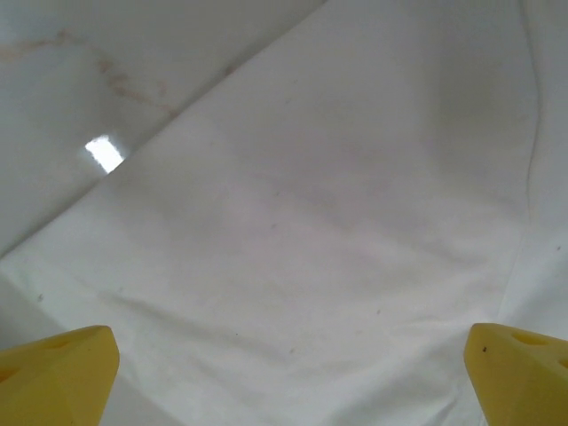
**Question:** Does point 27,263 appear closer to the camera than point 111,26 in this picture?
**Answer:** No.

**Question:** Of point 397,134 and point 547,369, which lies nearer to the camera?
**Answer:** point 547,369

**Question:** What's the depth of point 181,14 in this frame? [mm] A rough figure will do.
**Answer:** 108

